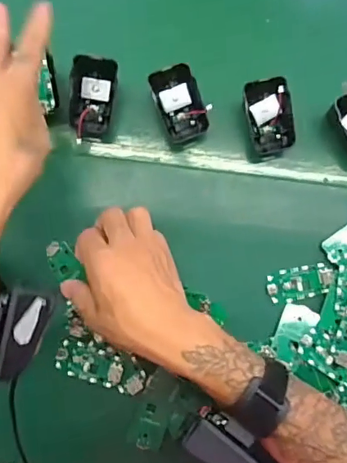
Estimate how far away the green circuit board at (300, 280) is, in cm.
44.2
